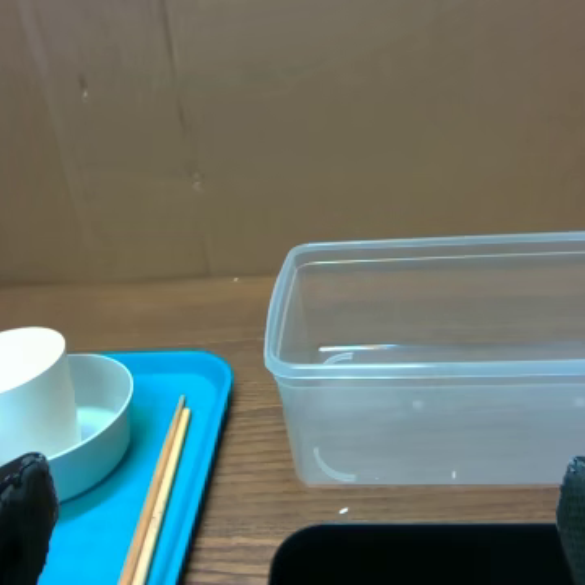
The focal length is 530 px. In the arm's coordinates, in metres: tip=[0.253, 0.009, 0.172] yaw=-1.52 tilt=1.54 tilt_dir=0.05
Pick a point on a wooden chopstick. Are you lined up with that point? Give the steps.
Wooden chopstick: at (181, 407)
Spot straight below the gripper: below the picture
Offset right in the picture ≈ -0.109 m
Offset up in the picture ≈ 0.257 m
Picture right, in the arm's axes = (cos(yaw), sin(yaw)) = (cos(-1.52), sin(-1.52)) = (0.051, -0.999)
Picture up, in the arm's axes = (-sin(yaw), cos(yaw)) = (0.999, 0.051)
Move = offset right × picture right + offset up × picture up = -0.109 × (0.051, -0.999) + 0.257 × (0.999, 0.051) = (0.251, 0.122) m
Goal = tip + move = (0.253, 0.009) + (0.251, 0.122) = (0.504, 0.131) m
Distance to move = √(0.251² + 0.122²) = 0.279 m
Lined up (within 0.02 m)? 0.279 ≥ 0.02, so no
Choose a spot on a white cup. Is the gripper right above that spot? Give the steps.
White cup: at (0, 387)
Spot straight below the gripper: below the picture
Offset right in the picture ≈ -0.195 m
Offset up in the picture ≈ 0.191 m
Picture right, in the arm's axes = (cos(yaw), sin(yaw)) = (cos(-1.52), sin(-1.52)) = (0.051, -0.999)
Picture up, in the arm's axes = (-sin(yaw), cos(yaw)) = (0.999, 0.051)
Move = offset right × picture right + offset up × picture up = -0.195 × (0.051, -0.999) + 0.191 × (0.999, 0.051) = (0.181, 0.205) m
Goal = tip + move = (0.253, 0.009) + (0.181, 0.205) = (0.434, 0.214) m
Distance to move = √(0.181² + 0.205²) = 0.273 m
Lined up (within 0.02 m)? 0.273 ≥ 0.02, so no
